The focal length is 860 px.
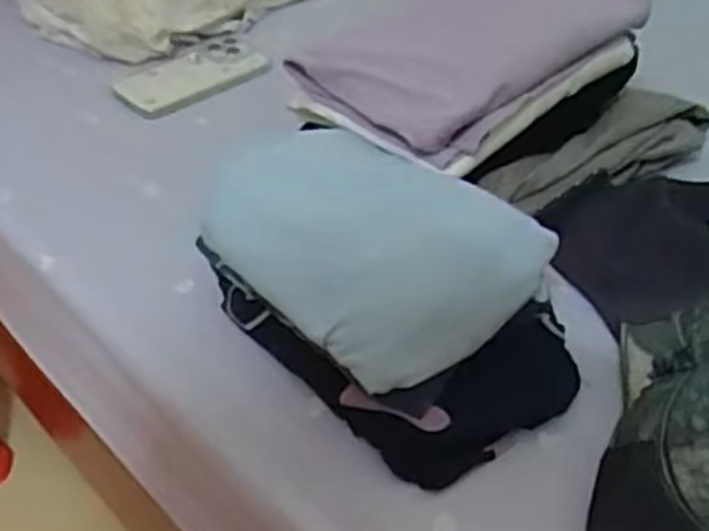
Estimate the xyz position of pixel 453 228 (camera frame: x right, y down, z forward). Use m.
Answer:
(0.056, -0.021, 0.489)

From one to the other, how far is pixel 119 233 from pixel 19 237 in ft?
0.327

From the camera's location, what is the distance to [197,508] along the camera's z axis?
63.5 centimetres

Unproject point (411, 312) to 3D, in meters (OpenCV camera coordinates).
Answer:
(0.031, 0.026, 0.469)

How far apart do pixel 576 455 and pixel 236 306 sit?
0.242 m

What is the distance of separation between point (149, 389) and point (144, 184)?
0.645ft

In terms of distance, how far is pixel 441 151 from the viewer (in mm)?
566

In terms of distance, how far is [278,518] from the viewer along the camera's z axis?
0.510 metres

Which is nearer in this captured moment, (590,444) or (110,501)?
(590,444)

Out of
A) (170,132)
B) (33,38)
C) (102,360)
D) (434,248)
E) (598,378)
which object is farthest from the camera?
(33,38)

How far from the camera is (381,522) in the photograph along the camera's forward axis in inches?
18.99

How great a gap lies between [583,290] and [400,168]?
0.160 metres

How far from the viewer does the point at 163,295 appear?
61.2cm

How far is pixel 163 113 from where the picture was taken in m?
0.791

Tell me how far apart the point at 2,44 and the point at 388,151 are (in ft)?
1.688

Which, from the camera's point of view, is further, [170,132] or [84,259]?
[170,132]

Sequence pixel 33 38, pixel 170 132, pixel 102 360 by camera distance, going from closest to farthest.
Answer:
pixel 102 360 < pixel 170 132 < pixel 33 38

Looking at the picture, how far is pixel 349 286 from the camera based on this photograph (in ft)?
1.582

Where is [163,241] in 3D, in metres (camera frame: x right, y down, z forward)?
(-0.142, -0.017, 0.632)

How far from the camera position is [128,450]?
2.310 feet

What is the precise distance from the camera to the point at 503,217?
501mm

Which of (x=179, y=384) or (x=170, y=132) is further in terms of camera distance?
(x=170, y=132)

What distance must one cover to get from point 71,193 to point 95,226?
6.1cm
